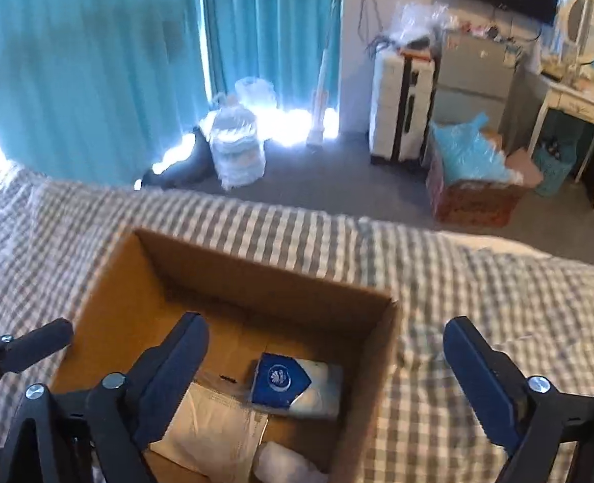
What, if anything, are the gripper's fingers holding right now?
Nothing
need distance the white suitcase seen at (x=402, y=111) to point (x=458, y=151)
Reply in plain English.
approx 403 mm
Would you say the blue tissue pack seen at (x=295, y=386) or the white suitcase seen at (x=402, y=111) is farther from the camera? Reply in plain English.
The more distant is the white suitcase.
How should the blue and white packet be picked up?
Grip it gently by its sides and lift it straight up, so it isn't crushed and clears the box walls.
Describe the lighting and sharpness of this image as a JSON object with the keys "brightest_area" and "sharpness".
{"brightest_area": "the gap below the curtains", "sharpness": "somewhat soft"}
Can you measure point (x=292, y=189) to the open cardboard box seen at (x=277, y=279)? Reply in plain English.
~1369 mm
